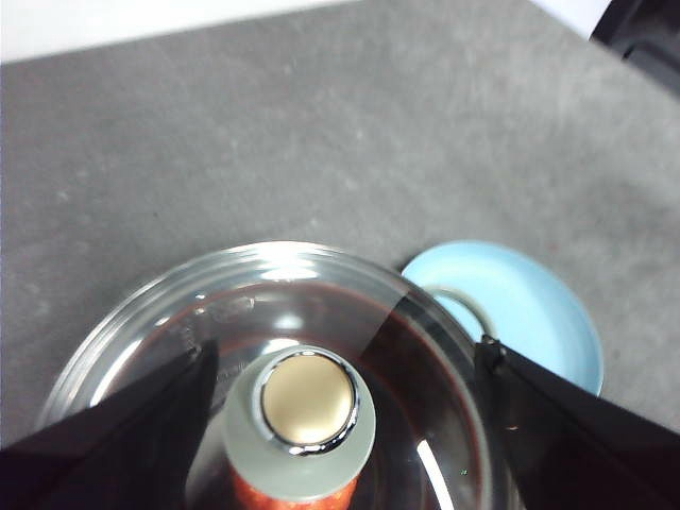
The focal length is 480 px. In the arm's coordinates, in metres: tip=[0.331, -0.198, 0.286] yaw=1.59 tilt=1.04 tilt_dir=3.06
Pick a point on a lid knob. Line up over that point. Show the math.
Lid knob: pixel (306, 409)
Spot straight below the gripper: (318, 444)
Offset right in the picture: about -0.005 m
Offset up in the picture: about 0.014 m
Picture right, in the arm's axes = (cos(yaw), sin(yaw)) = (cos(1.59), sin(1.59)) = (-0.019, 1.000)
Picture up, in the arm's axes = (-sin(yaw), cos(yaw)) = (-1.000, -0.019)
Move = offset right * picture right + offset up * picture up = -0.005 * (-0.019, 1.000) + 0.014 * (-1.000, -0.019) = (-0.014, -0.005) m
Target = tip + move = (0.331, -0.198) + (-0.014, -0.005) = (0.317, -0.203) m
Length of the move = sqrt((-0.014)^2 + (-0.005)^2) = 0.015 m
Lined up before moving (within 0.02 m)? 0.015 < 0.02, so yes
